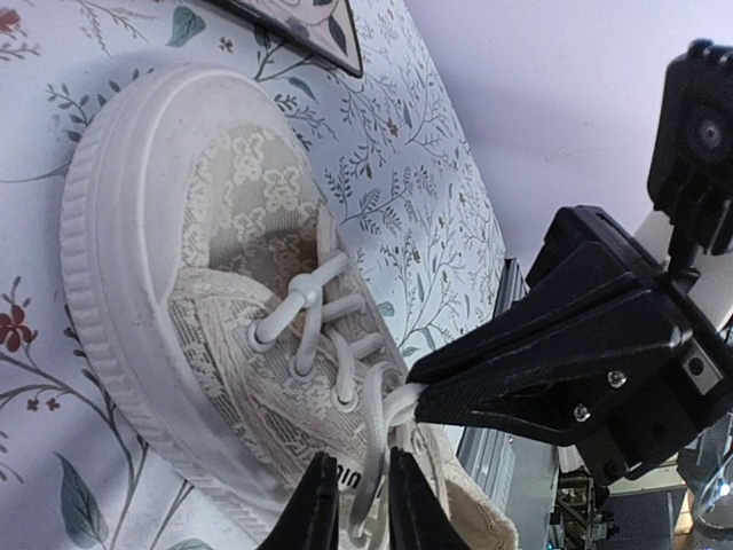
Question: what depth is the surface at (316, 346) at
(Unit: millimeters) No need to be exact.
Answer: 109 mm

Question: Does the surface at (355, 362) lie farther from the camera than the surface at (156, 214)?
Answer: yes

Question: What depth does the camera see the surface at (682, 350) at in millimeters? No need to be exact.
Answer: 95 mm

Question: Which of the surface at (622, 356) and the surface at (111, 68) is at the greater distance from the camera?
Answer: the surface at (111, 68)

